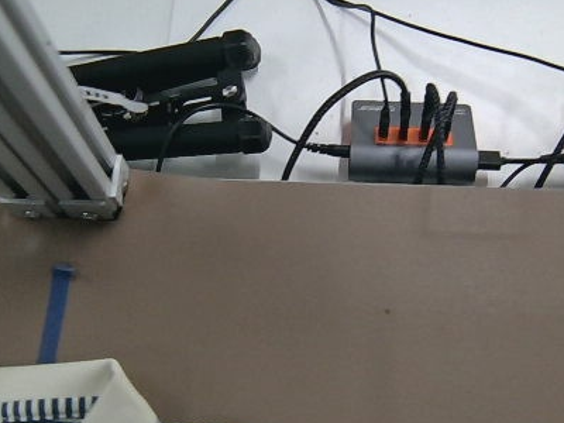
Query: depth from camera for the point at (148, 260)
I need it in inches. Leave out the unit.
Result: 14.9
Query: How far off is the point at (434, 69) from the point at (137, 206), in inches? Leave out the unit.
Result: 11.2
Query: What's the camera depth reading for the point at (137, 206), in inches? Leave out the unit.
Result: 15.3
Query: Report the point-to-point distance between the point at (248, 13) and the point at (106, 117). I need it in inches. Leave out the unit.
Result: 6.7
Query: Which one is closer up, the point at (106, 117) or the point at (105, 16)?
Result: point at (106, 117)
